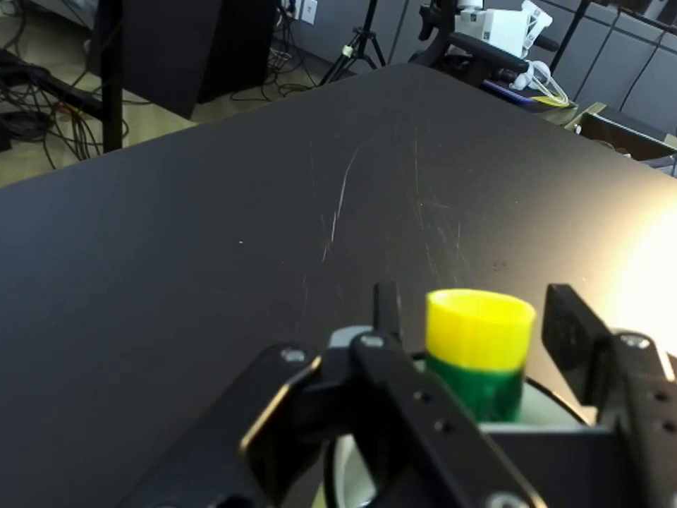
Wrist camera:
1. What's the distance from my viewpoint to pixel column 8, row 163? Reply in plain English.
The distance from the camera to pixel column 8, row 163 is 163.2 centimeters.
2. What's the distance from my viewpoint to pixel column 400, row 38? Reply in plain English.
The distance from the camera to pixel column 400, row 38 is 266.1 centimeters.
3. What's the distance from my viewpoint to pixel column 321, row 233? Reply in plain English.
The distance from the camera to pixel column 321, row 233 is 37.9 centimeters.
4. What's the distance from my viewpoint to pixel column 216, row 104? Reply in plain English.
The distance from the camera to pixel column 216, row 104 is 236.0 centimeters.
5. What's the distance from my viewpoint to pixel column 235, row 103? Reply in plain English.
The distance from the camera to pixel column 235, row 103 is 242.5 centimeters.
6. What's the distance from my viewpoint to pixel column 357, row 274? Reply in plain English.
The distance from the camera to pixel column 357, row 274 is 35.0 centimeters.
